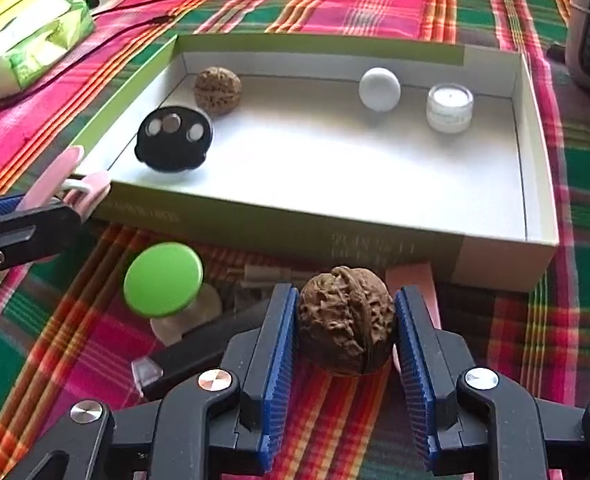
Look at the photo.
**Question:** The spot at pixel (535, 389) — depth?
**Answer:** 0.141 m, roughly.

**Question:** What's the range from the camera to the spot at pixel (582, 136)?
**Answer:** The camera is 0.217 m from the spot at pixel (582, 136).

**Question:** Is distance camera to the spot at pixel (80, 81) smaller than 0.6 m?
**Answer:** yes

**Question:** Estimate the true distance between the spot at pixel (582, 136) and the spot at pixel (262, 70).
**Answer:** 0.219 m or so.

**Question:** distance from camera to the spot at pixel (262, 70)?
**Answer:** Depth: 0.282 m.

